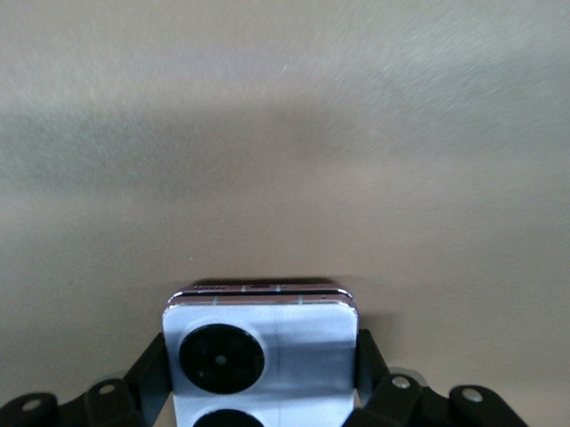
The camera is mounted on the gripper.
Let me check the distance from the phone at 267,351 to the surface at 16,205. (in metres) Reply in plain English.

Best guess: 0.114 m.

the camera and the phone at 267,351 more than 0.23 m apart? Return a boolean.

false

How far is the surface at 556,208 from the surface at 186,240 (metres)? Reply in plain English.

Looks like 0.148 m.

